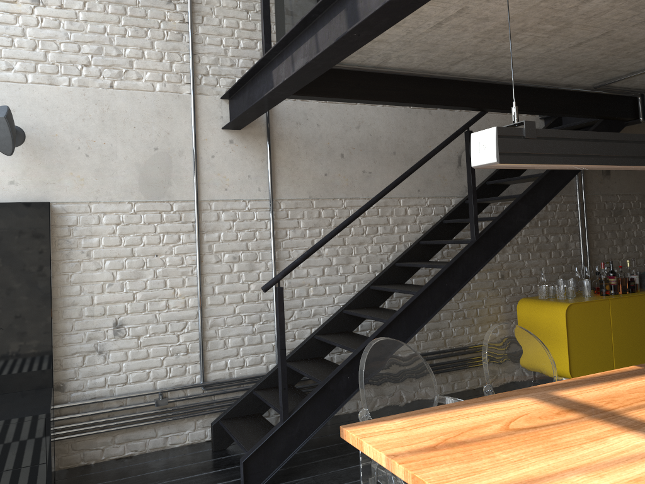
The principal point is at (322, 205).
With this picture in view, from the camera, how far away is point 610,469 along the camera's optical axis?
1563 mm

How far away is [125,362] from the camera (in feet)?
12.4

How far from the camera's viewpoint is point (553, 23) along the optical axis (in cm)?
291

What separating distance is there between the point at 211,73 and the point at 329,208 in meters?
1.39

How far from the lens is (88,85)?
3815 millimetres

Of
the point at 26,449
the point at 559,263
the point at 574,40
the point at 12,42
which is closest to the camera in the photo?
the point at 26,449

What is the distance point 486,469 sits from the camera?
1.60 m

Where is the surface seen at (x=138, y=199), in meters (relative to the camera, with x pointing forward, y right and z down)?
(3.89, -1.29, -0.04)

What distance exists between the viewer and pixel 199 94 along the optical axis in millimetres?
4133

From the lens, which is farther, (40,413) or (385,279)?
(385,279)

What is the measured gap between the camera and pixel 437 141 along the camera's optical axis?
16.4ft

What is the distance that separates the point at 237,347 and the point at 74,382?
3.63 ft

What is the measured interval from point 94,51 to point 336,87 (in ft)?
5.71

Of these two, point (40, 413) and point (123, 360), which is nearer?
point (40, 413)

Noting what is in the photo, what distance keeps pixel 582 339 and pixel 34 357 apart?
13.6ft

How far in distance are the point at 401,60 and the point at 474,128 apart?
6.57 feet

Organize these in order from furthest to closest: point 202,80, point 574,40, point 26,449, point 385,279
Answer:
1. point 385,279
2. point 202,80
3. point 574,40
4. point 26,449

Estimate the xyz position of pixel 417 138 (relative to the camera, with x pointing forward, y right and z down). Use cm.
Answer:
(491, 84, -59)

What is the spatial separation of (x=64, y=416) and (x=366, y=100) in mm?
2796

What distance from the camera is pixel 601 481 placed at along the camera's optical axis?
1493mm

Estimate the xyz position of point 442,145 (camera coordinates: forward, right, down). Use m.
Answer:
(3.87, 0.83, -0.42)

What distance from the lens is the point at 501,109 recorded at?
3982 millimetres

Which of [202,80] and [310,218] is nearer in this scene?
[202,80]
